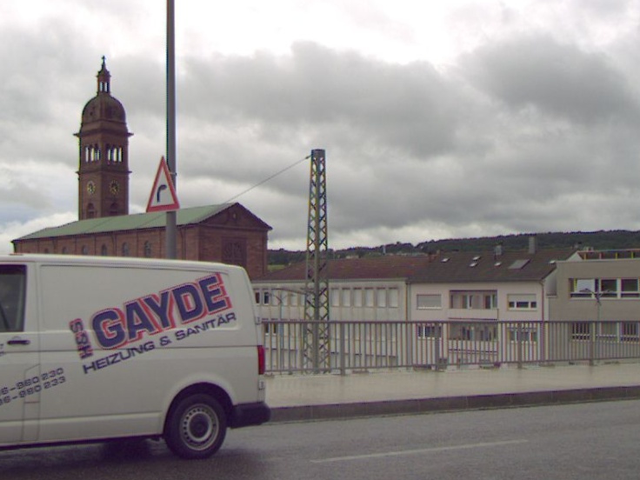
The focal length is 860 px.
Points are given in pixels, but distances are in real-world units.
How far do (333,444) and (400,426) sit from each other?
5.68 feet

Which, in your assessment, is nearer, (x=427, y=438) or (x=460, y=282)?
(x=427, y=438)

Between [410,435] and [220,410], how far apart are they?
2.25 meters

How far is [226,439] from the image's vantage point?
8624 millimetres

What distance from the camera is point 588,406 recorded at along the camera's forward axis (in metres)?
12.5

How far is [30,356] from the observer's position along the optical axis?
23.6ft

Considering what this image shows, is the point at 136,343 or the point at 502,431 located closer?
the point at 136,343

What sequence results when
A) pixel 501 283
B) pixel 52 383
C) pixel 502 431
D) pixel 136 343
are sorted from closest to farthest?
pixel 52 383 → pixel 136 343 → pixel 502 431 → pixel 501 283

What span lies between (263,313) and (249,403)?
91cm

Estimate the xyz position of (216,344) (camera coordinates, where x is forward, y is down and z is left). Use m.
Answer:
(8.38, 1.00, 1.04)

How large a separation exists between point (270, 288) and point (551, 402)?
20.3ft

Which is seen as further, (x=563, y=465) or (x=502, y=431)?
(x=502, y=431)

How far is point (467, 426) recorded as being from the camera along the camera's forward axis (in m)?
10.2

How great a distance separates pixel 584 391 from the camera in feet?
51.2

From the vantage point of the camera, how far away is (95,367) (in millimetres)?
7527

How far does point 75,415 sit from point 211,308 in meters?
1.75

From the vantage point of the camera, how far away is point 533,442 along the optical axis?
29.7 ft

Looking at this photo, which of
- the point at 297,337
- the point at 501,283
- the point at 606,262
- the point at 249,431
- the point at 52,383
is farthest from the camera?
the point at 501,283

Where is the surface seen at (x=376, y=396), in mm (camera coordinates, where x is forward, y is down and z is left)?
(12745, 2233, -801)

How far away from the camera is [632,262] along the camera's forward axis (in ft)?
229

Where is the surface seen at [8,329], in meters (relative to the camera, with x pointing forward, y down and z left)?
(7.14, 0.74, 2.71)

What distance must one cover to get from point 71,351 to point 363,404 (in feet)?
19.5

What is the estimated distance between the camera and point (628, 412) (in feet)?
39.1
